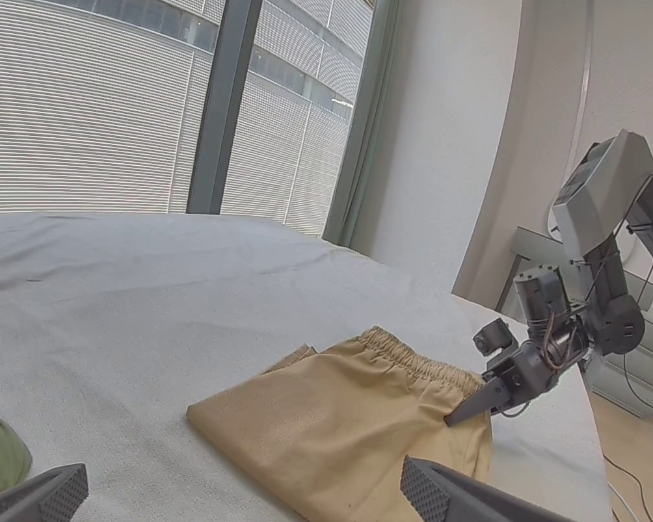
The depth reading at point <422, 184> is 207.7 centimeters.
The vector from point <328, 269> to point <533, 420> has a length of 66.9 centimeters.
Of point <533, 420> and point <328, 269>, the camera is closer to point <533, 420>.
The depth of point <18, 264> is 43.2 centimeters.
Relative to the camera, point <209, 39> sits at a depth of 130.0 centimeters.
